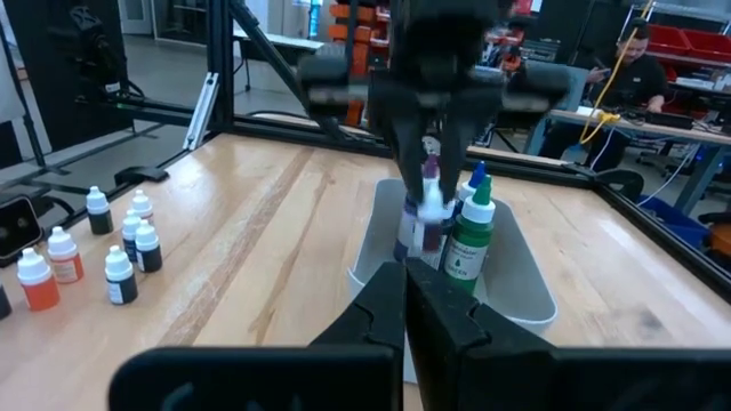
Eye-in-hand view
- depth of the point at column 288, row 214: 461 mm.
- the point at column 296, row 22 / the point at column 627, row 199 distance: 4469 mm.
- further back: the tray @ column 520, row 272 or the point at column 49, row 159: The point at column 49, row 159.
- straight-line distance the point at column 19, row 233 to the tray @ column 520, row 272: 427 mm.
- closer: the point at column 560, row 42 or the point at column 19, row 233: The point at column 19, row 233.
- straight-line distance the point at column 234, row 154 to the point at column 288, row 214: 213 mm.
